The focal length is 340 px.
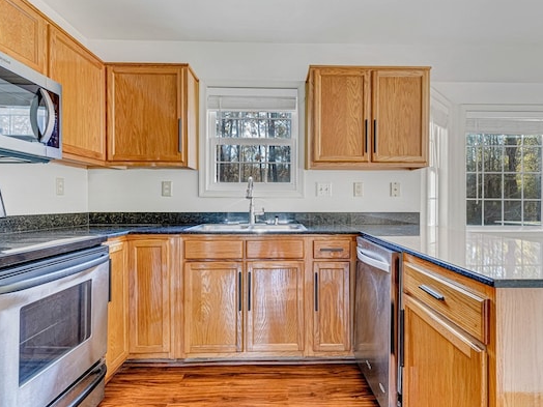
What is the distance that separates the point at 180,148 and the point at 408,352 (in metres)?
1.87

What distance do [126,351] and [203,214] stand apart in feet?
3.54

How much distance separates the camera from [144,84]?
2.41 metres

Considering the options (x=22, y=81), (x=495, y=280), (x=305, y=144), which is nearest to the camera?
(x=495, y=280)

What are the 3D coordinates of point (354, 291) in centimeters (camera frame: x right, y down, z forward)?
(53, 56, 213)

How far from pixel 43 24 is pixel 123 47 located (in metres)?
1.02

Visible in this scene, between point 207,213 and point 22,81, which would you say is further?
point 207,213

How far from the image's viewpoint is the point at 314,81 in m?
2.40

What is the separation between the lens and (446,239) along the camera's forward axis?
1.60 metres

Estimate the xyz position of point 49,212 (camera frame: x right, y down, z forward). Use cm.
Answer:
(-147, 6, 233)

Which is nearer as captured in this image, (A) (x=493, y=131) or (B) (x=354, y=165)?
(B) (x=354, y=165)

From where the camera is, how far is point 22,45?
5.53 feet

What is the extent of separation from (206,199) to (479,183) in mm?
2475

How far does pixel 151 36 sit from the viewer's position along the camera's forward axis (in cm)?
269

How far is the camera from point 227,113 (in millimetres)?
2870

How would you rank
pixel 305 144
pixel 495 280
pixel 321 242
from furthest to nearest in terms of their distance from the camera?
pixel 305 144 > pixel 321 242 > pixel 495 280

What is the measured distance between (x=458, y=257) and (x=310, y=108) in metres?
1.63

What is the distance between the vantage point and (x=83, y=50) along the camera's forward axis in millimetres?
2150

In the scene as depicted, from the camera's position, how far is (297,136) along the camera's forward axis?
280 centimetres

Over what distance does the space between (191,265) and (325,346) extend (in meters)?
1.00

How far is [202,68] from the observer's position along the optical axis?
9.10 feet

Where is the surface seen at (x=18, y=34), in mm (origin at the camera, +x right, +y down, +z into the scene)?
(-1192, -798, 1657)

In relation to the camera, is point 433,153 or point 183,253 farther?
point 433,153
